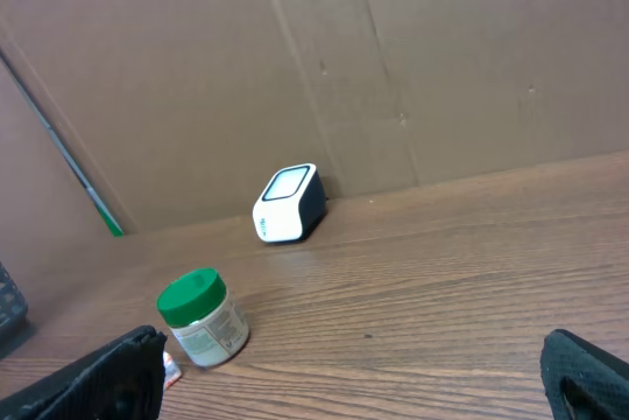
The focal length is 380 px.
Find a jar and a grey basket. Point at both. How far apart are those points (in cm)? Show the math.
Jar: pixel (200, 314), depth: about 36.9 cm
Grey basket: pixel (14, 305), depth: about 58.7 cm
Difference in the image plane: about 38.9 cm
Depth difference = 58.7 - 36.9 = 21.8 cm
Distance = sqrt(difference in the image plane^2 + depth difference^2) = sqrt(38.9^2 + 21.8^2) = 44.6 cm
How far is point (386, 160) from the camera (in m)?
0.649
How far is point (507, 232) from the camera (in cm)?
44.2
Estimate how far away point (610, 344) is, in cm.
27.5
